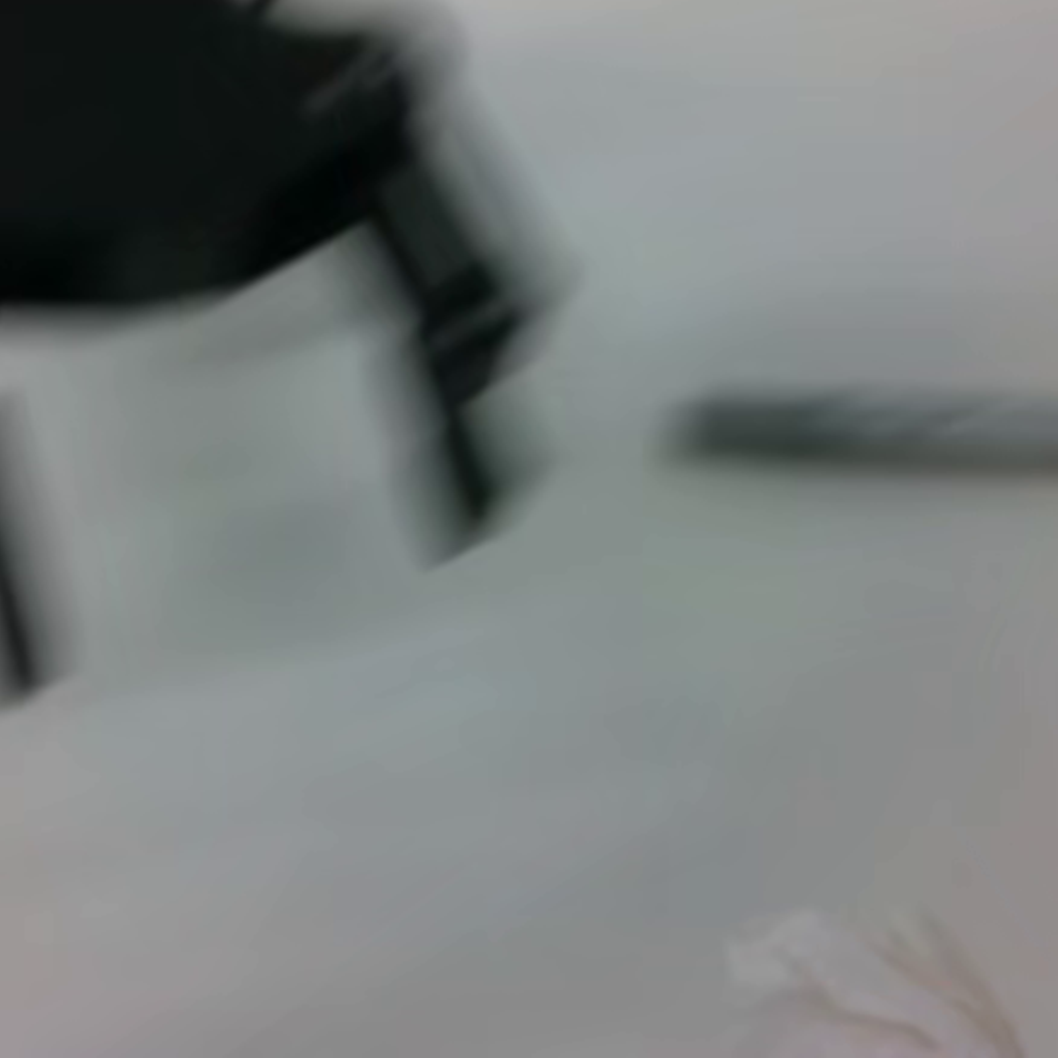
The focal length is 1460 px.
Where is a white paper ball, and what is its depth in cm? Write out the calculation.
Position in the image: (853, 986)
Edge pixels: (730, 985), (986, 985)
Apparent size = 986 - 730 = 256 px
Physical size ≈ 4.3 cm
Depth = focal length · physical size / apparent size = 1460 · 4.3 / 256 = 24.5 cm
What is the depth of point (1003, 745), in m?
0.274
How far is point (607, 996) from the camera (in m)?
0.258
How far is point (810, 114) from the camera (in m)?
0.367
